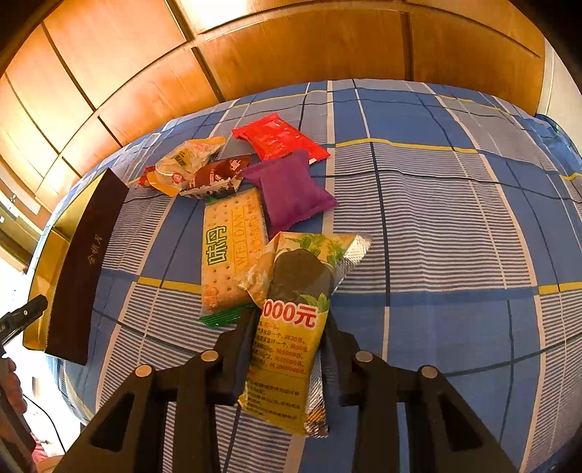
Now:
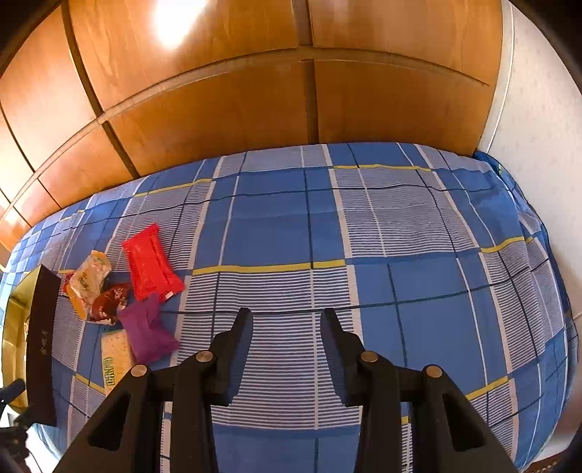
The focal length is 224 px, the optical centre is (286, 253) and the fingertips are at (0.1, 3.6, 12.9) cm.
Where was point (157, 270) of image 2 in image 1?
[292, 140]
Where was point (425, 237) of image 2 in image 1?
[523, 153]
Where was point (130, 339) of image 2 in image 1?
[265, 195]
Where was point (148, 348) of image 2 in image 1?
[298, 202]
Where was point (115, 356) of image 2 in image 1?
[230, 222]
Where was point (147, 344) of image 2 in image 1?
[297, 196]
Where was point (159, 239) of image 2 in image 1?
[285, 123]
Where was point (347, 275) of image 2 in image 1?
[482, 160]
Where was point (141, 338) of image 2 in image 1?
[288, 188]
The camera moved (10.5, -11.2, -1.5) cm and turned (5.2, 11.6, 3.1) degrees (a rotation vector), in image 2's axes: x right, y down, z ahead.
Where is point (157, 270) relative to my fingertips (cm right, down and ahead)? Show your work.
Match in image 1: (292, 140)
Lens distortion: too large to triangulate
Depth ≈ 22.5 cm
Right of the camera ≈ -14.7 cm
Down from the camera ≈ 2.0 cm
Offset = (right, down, depth) − fingertips = (-14.7, 2.0, 22.5) − (0.1, 3.6, 12.9) = (-14.8, -1.6, 9.6) cm
Would the fingertips close on that exact spot? no
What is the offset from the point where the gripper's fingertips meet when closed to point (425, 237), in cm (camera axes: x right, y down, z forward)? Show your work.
Match in image 1: (523, 153)
Lens distortion: too large to triangulate
Depth ≈ 22.2 cm
Right of the camera ≈ 16.1 cm
Down from the camera ≈ -1.9 cm
Offset = (right, down, depth) − fingertips = (16.1, -1.9, 22.2) − (0.1, 3.6, 12.9) = (16.0, -5.5, 9.3) cm
Would the fingertips close on that exact spot? no
